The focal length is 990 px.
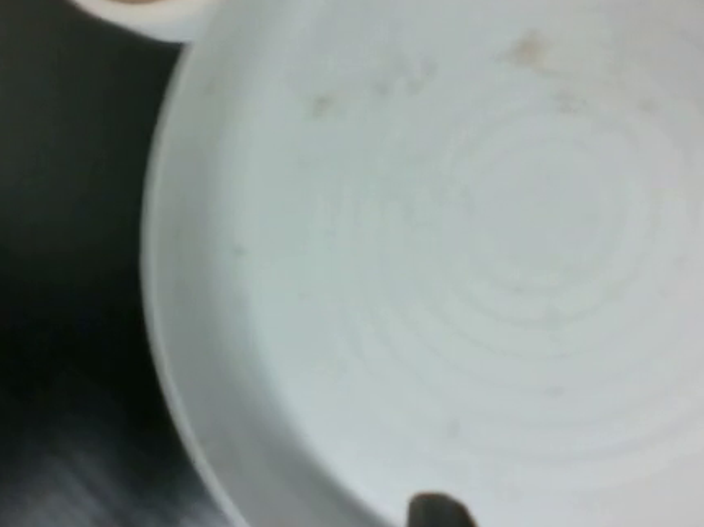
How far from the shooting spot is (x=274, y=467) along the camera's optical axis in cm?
23.3

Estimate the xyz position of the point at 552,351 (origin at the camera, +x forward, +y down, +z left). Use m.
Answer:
(0.222, 0.019, -0.044)

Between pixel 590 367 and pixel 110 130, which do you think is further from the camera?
pixel 110 130

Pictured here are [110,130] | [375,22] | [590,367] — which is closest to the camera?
[590,367]

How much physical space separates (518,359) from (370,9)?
0.09 meters

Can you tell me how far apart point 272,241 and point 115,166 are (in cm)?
6.0

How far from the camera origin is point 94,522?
0.28 meters

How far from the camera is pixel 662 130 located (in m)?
0.21

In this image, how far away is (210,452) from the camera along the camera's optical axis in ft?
0.76

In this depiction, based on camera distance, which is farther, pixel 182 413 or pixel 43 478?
pixel 43 478

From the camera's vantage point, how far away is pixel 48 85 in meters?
0.30

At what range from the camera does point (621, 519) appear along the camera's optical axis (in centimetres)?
20.7

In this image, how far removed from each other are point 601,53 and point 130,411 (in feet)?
0.50

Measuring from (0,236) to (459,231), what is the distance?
0.15 metres

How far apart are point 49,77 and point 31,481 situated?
0.12 metres

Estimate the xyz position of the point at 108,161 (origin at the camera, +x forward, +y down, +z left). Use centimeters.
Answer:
(28.2, -2.9, 7.0)

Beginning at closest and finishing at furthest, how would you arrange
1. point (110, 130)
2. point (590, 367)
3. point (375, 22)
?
point (590, 367)
point (375, 22)
point (110, 130)

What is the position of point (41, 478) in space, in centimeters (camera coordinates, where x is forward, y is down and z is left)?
(28.6, 6.4, 9.1)

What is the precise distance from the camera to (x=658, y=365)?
20.7 cm

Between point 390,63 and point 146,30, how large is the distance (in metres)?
0.07

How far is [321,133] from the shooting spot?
0.25 metres

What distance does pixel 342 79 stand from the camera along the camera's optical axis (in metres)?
0.25

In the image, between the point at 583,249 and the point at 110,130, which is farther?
the point at 110,130
